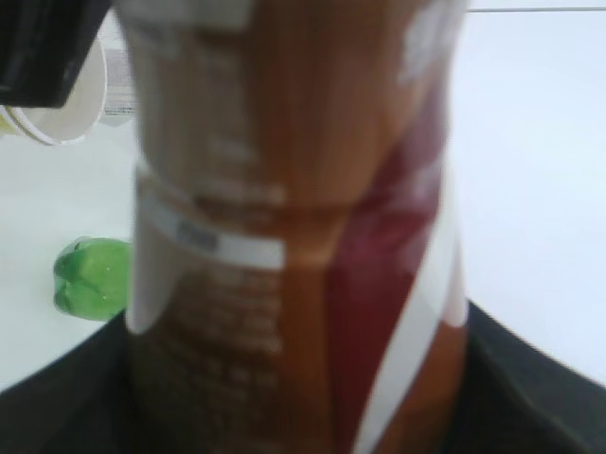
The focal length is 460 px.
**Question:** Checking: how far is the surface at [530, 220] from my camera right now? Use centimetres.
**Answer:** 47.3 centimeters

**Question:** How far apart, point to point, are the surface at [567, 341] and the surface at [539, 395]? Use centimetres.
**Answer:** 45.5 centimeters

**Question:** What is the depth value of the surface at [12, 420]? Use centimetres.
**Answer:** 6.3 centimeters

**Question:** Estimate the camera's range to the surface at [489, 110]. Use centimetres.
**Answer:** 49.0 centimeters

